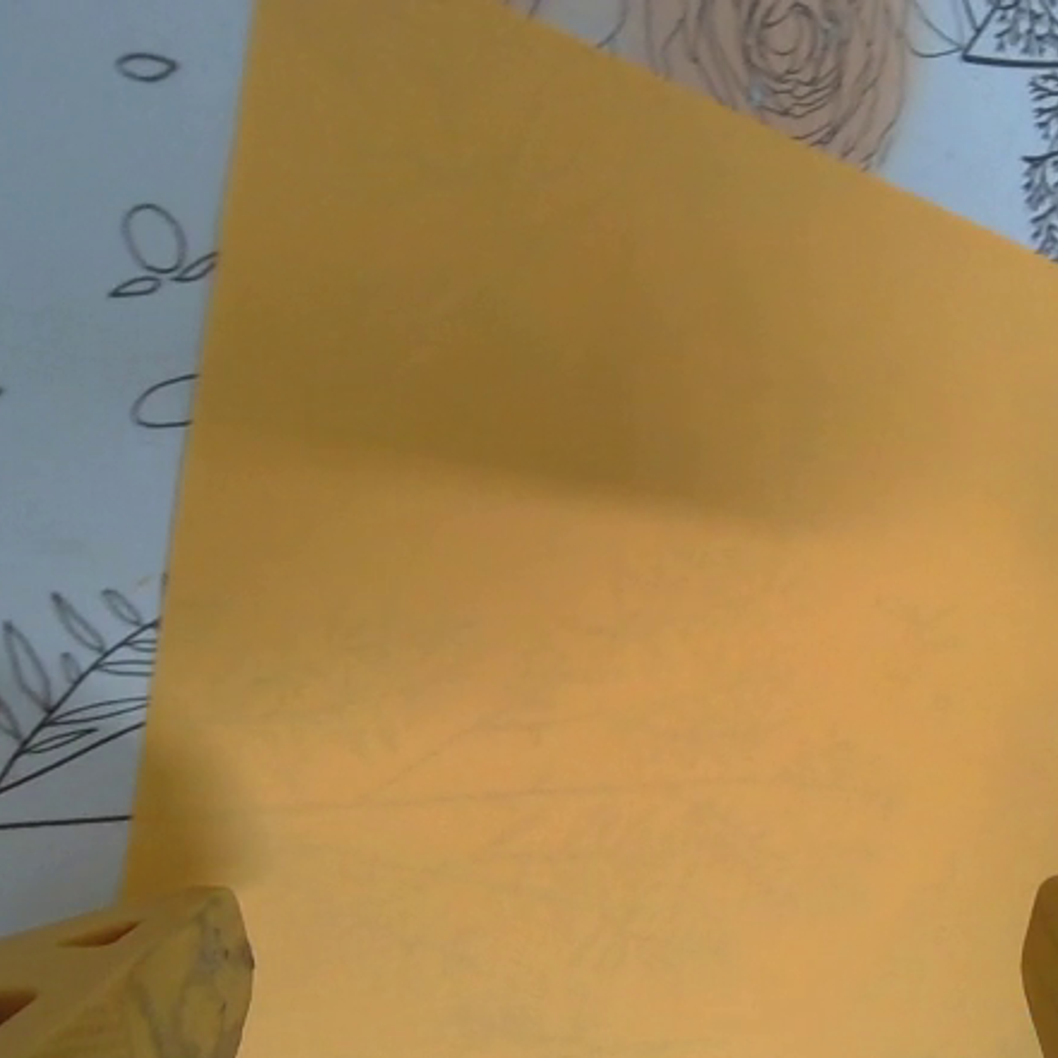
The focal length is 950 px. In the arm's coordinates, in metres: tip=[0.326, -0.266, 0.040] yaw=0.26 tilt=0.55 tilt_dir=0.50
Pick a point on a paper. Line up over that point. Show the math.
Paper: pixel (675, 624)
Spot straight below the gripper: (513, 793)
Error right in the picture ≈ 0.023 m
Error up in the picture ≈ 0.018 m
Picture right, in the arm's axes = (cos(yaw), sin(yaw)) = (cos(0.26), sin(0.26)) = (0.966, 0.257)
Picture up, in the arm's axes = (-sin(yaw), cos(yaw)) = (-0.257, 0.966)
Move = error right × picture right + error up × picture up = 0.023 × (0.966, 0.257) + 0.018 × (-0.257, 0.966) = (0.018, 0.023) m
Target = tip + move = (0.326, -0.266) + (0.018, 0.023) = (0.344, -0.243) m
Distance to move = √(0.018² + 0.023²) = 0.029 m
Lined up already (within 0.02 m)? 0.029 ≥ 0.02, so no
